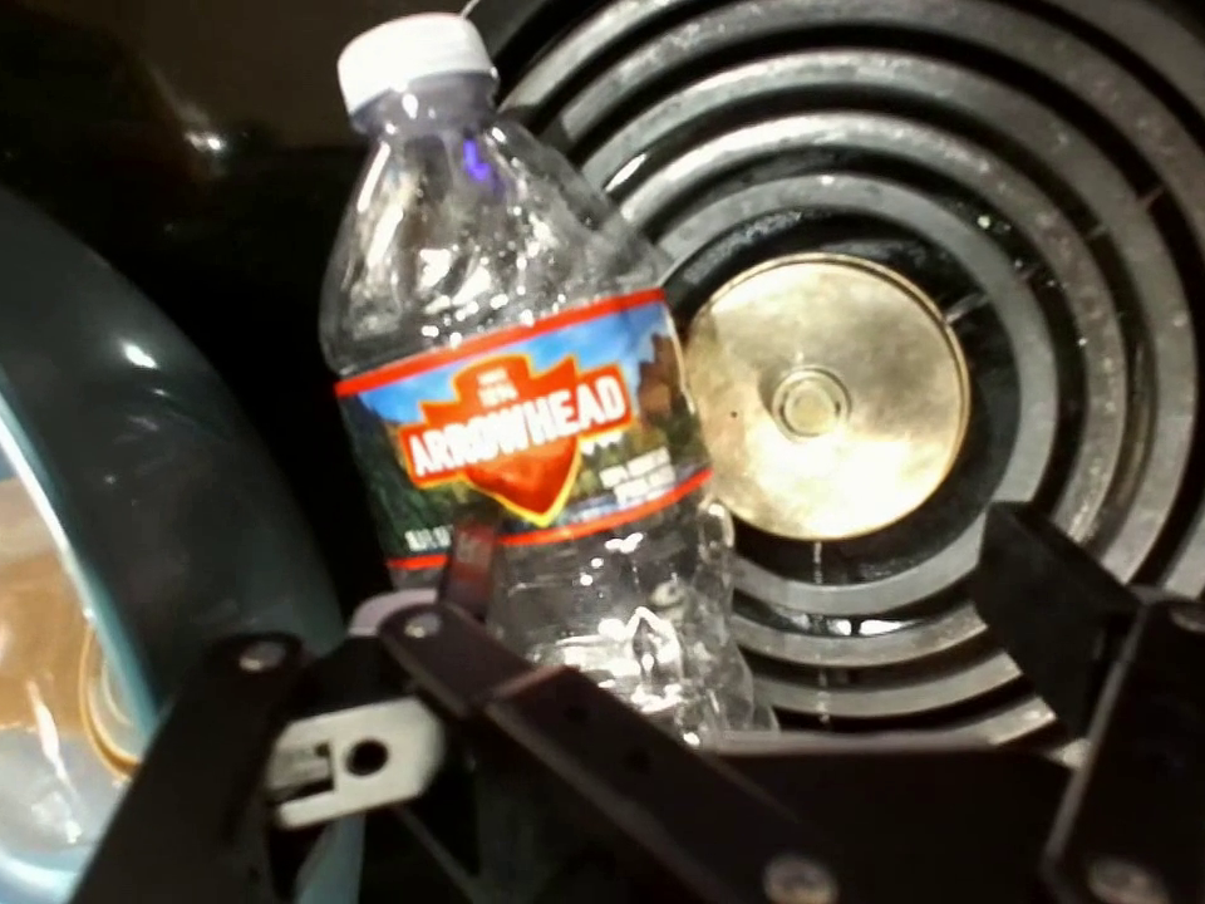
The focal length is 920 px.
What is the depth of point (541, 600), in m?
0.164
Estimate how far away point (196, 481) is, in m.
0.150
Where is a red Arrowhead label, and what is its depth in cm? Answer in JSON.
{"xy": [492, 441], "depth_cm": 15.9}
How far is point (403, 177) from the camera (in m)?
0.164
